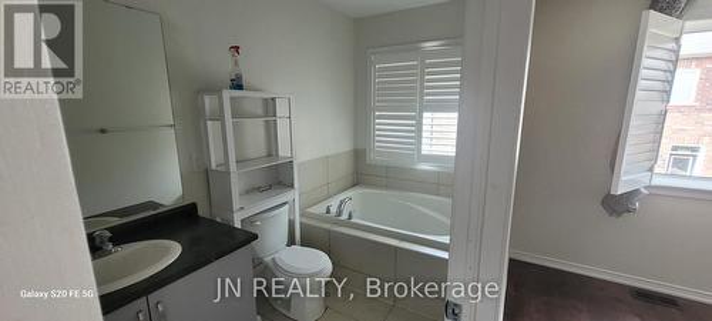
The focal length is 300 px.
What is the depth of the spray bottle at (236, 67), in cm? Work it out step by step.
Endpoints: (236, 45), (236, 90)
True size ≈ 27.8 cm
Size in the image = 90 − 45 = 45 px
Depth = focal length × true size ÷ size in the image = 300 × 27.8 ÷ 45 = 185.3 cm
